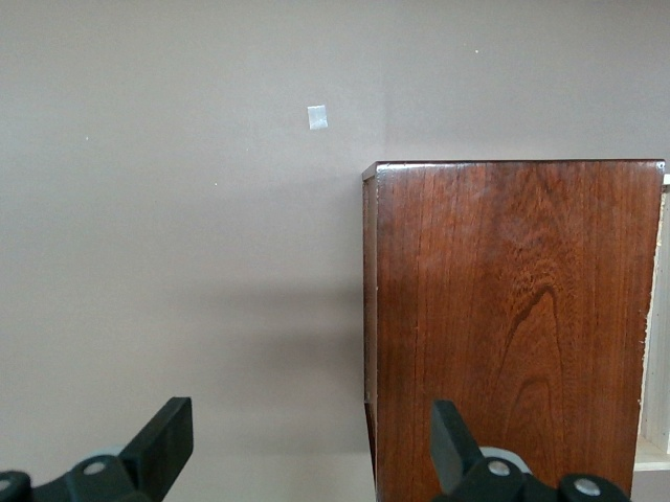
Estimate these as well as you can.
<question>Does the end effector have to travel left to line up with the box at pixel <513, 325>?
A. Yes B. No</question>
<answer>B.</answer>
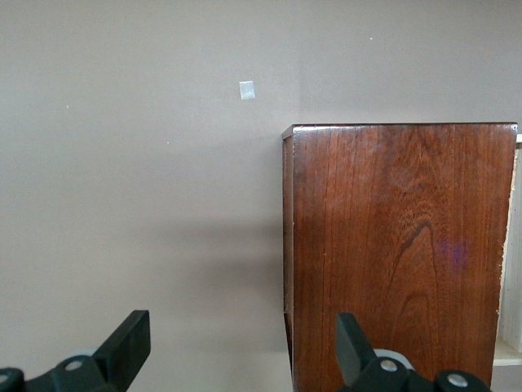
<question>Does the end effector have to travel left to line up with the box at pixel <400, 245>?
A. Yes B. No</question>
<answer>B.</answer>
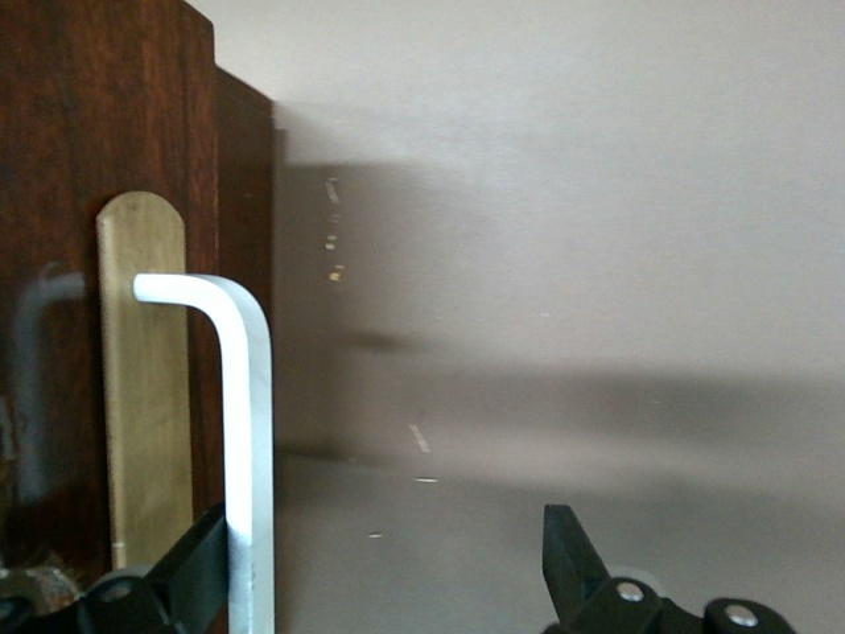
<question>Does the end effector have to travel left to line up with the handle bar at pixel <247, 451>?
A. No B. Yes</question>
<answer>B.</answer>
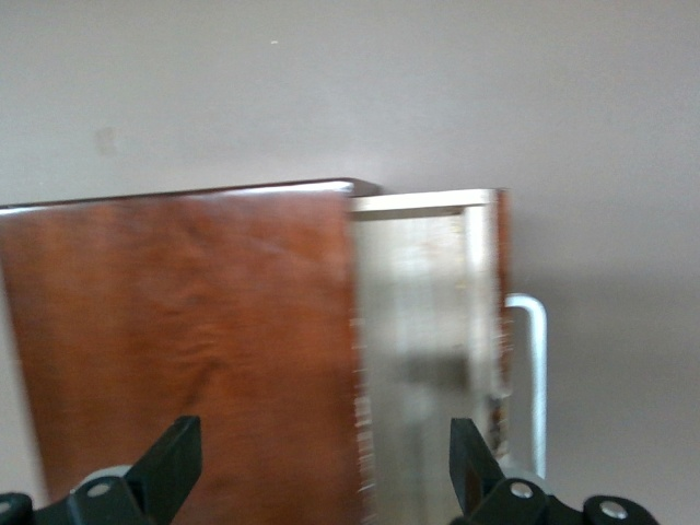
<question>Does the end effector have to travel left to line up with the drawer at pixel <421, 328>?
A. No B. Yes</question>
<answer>A.</answer>
